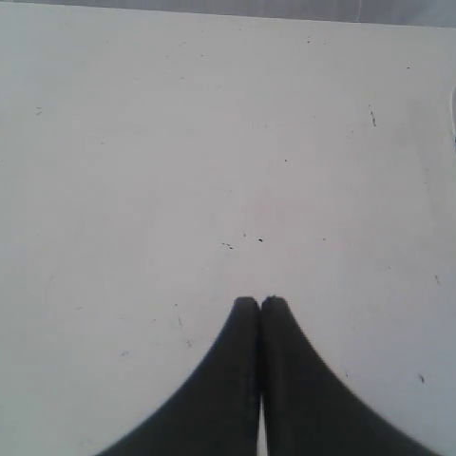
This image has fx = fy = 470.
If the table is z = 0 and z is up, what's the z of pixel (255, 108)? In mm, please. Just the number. 0
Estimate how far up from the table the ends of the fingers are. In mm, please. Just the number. 127
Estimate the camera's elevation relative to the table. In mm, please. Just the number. 231
